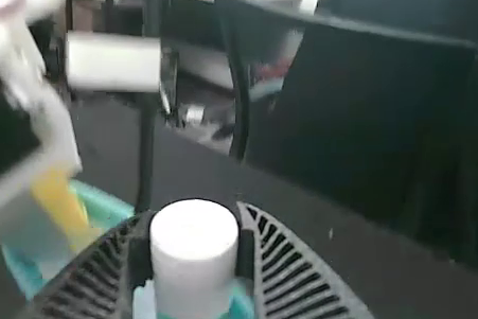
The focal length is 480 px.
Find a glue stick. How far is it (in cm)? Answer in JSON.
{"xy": [194, 232], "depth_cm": 11.9}
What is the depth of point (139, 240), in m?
0.117
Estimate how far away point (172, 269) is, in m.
0.115
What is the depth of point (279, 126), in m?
0.849
